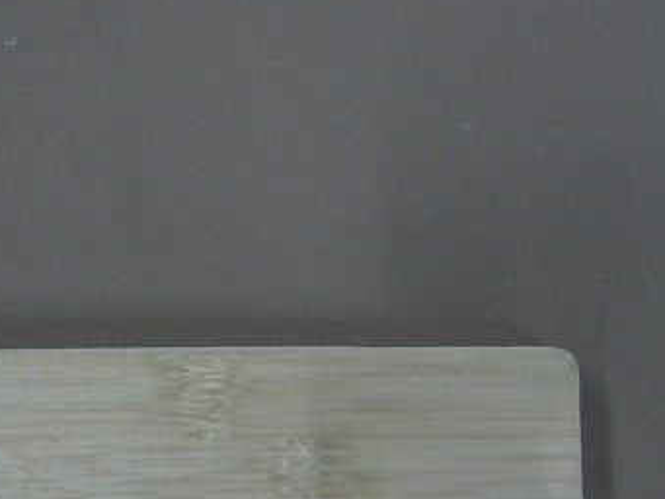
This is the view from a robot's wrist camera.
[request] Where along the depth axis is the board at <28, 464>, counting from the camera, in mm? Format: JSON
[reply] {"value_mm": 197}
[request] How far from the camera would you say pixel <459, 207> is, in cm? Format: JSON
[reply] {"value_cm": 22.6}
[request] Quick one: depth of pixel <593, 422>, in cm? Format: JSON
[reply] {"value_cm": 22.5}
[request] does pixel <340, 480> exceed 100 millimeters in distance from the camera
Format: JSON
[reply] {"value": true}
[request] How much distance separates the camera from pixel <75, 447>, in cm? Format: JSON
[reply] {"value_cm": 19.8}
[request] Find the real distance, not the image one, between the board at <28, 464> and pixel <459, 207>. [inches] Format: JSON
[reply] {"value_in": 4.6}
